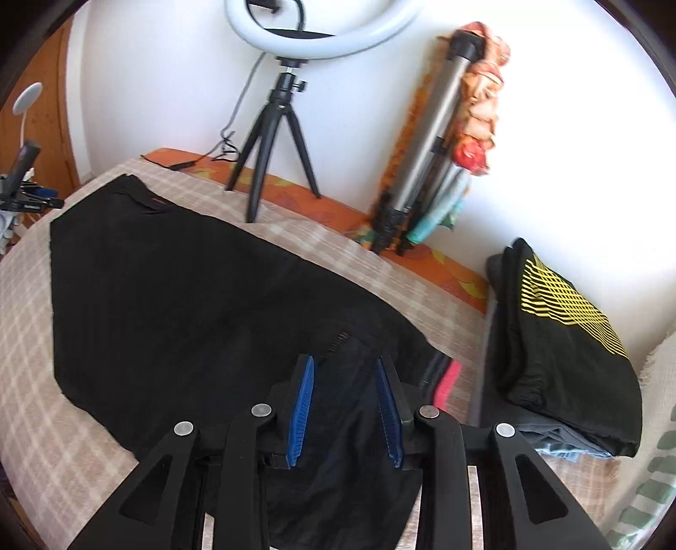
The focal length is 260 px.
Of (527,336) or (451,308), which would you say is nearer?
(527,336)

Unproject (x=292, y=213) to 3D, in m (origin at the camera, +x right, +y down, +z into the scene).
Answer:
(-0.069, -0.111, 0.350)

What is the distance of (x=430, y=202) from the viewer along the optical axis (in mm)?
283

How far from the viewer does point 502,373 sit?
0.18 meters

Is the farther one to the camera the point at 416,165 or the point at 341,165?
the point at 341,165

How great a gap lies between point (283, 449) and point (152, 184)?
50.5 centimetres

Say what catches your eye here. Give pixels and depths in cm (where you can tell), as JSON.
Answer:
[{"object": "pants", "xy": [203, 305]}, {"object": "larger folded tripod", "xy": [427, 161], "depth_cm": 24.3}, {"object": "small black tripod", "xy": [267, 137], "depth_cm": 27.7}]

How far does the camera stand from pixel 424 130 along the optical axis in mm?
222

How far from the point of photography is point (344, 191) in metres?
0.39

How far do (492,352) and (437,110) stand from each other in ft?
0.80

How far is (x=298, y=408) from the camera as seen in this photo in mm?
81

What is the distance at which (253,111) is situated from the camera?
0.36 metres

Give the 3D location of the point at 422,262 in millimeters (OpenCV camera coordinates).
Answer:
(115, -44, 357)

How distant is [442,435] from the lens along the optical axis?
0.06 m

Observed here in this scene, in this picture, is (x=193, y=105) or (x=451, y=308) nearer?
(x=451, y=308)

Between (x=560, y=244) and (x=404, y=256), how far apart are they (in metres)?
0.24

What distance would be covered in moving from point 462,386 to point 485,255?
21.1 centimetres

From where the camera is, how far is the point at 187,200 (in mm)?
333
